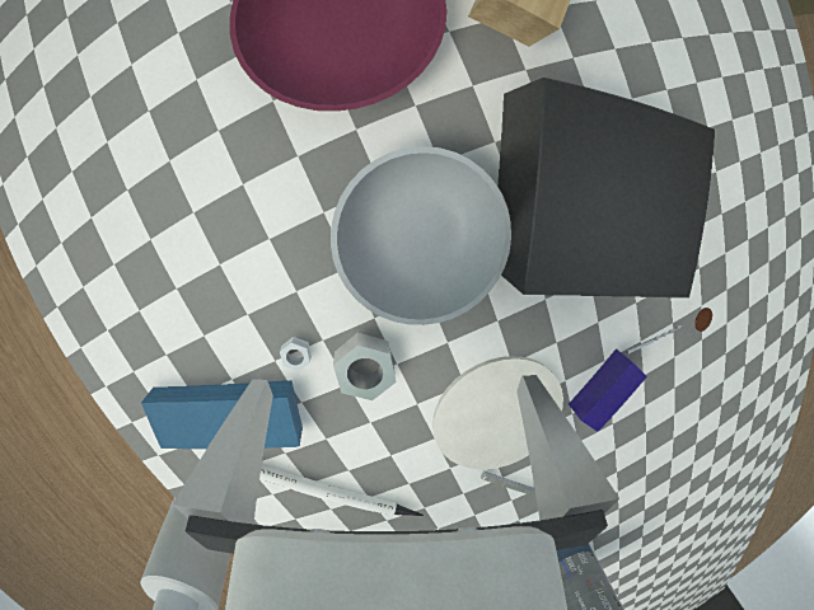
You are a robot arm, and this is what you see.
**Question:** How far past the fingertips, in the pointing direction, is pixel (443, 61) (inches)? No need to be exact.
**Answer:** 5 inches

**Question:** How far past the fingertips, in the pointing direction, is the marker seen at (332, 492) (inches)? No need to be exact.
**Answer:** 1 inch

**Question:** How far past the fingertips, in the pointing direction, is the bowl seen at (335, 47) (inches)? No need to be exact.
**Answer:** 5 inches

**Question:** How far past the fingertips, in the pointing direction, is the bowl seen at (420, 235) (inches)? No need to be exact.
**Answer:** 4 inches

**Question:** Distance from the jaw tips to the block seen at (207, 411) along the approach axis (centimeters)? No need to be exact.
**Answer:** 4 centimeters

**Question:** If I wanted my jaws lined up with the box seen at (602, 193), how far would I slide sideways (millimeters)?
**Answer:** 95 millimeters to the right

